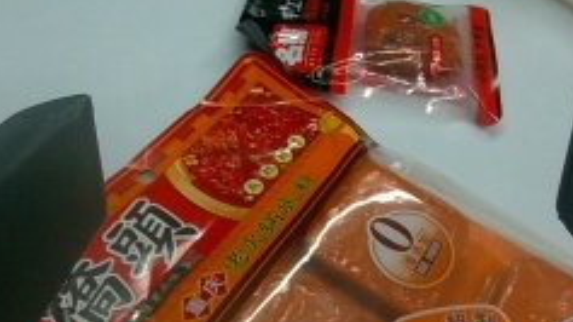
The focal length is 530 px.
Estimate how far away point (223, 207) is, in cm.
23.0
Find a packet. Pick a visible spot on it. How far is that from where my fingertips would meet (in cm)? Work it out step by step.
Where the fingertips would meet: pixel (322, 122), depth ≈ 10.8 cm
Packet: pixel (351, 35), depth ≈ 30.9 cm
Ahead = object depth - fingertip depth = 30.9 - 10.8 = 20.1 cm
Right of the fingertips ≈ 2.6 cm
Down from the fingertips ≈ -6.0 cm
Total distance = √(ahead² + right² + down²) = √(20.1² + 2.6² + (-6.0)²) = 21.1 cm
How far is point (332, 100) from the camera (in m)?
0.292
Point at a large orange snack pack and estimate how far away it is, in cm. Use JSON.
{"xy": [301, 296], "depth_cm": 19.9}
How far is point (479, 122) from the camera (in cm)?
29.6
